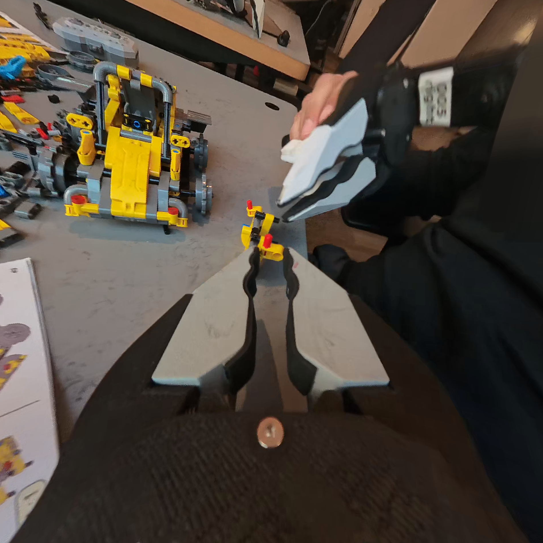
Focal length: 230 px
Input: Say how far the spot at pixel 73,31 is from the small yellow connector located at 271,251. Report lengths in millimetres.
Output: The small yellow connector located at 271,251 lies at a distance from the spot at pixel 73,31 of about 484 millimetres.
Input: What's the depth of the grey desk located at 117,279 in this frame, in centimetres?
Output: From the viewpoint of this photo, the grey desk located at 117,279 is 17.5 centimetres away.
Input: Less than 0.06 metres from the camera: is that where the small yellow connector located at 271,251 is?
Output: no
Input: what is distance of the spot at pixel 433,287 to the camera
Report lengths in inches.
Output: From where the picture was taken, the spot at pixel 433,287 is about 8.8 inches away.
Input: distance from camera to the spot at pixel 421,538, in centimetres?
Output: The z-distance from the camera to the spot at pixel 421,538 is 3.7 centimetres.
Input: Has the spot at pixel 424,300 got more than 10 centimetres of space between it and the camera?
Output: yes
